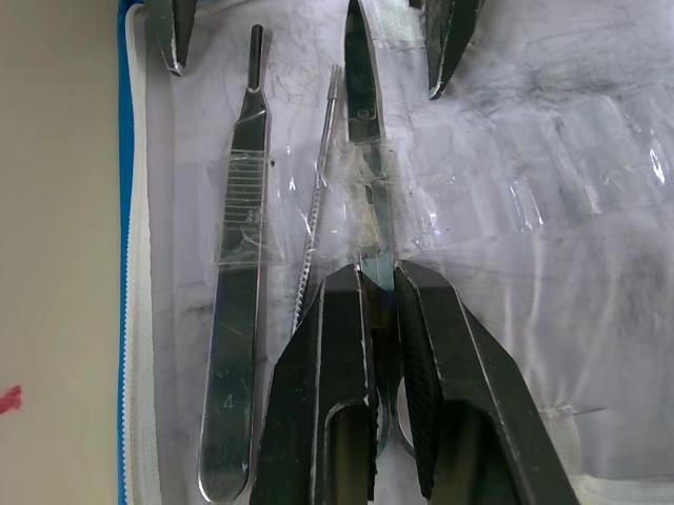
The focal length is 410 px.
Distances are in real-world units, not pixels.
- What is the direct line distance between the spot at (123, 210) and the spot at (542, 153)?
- Estimated: 11.9cm.
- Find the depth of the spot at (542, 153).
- Looks like 11.4cm.
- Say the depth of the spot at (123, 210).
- 11.4cm or so.
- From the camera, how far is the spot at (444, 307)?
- It's about 8.0cm away.
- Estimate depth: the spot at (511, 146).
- Its depth is about 11.6cm.
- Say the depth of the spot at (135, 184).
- It's roughly 10.8cm from the lens.
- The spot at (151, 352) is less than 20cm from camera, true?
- Yep
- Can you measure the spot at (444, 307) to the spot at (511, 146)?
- It's about 6.1cm.
